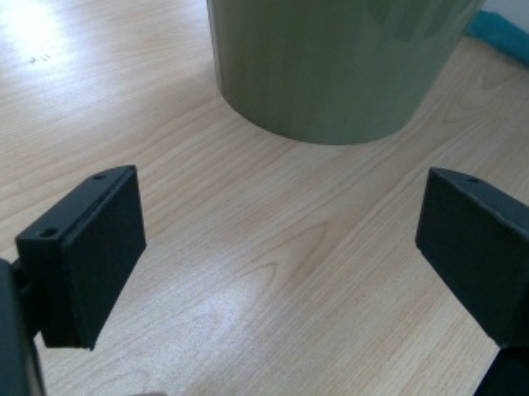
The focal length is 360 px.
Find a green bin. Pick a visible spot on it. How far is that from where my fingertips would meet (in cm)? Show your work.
Where the fingertips would meet: at (276, 182), depth ≈ 10.8 cm
Green bin: at (329, 63), depth ≈ 19.6 cm
Forward = object depth − fingertip depth = 19.6 − 10.8 = 8.8 cm
Right of the fingertips ≈ 3.3 cm
Down from the fingertips ≈ -6.9 cm
Total distance = √(forward² + right² + down²) = √(8.8² + 3.3² + (-6.9)²) = 11.7 cm
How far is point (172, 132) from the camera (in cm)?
24.2
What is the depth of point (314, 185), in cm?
22.0
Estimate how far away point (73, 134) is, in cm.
23.5
